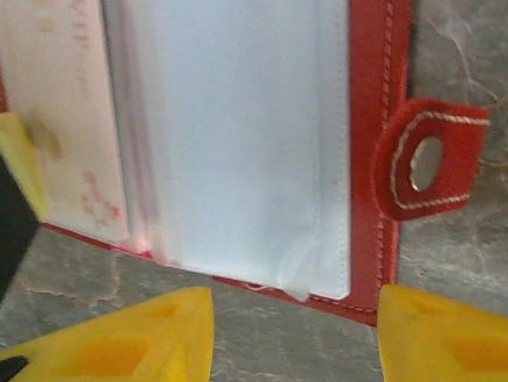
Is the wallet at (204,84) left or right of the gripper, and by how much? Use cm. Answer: To line the gripper up with the wallet at (204,84), it needs to move 2.5 centimetres to the left.
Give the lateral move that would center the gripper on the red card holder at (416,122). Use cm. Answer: The left/right displacement of the red card holder at (416,122) relative to the tool tip is 2.0 centimetres to the right.
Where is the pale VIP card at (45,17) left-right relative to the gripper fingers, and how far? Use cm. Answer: The sideways correction needed to align the end effector with the pale VIP card at (45,17) is 8.1 centimetres to the left.
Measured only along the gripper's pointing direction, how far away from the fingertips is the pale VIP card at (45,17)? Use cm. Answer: For the fingertips to be even with the pale VIP card at (45,17), the arm must advance 7.9 centimetres.
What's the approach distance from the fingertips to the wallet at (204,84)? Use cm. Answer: Along the tool axis, the wallet at (204,84) sits beyond the tool tip by 5.1 centimetres.
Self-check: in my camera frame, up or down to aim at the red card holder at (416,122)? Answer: Aiming the end effector at the red card holder at (416,122) requires, in the camera image, a move up.
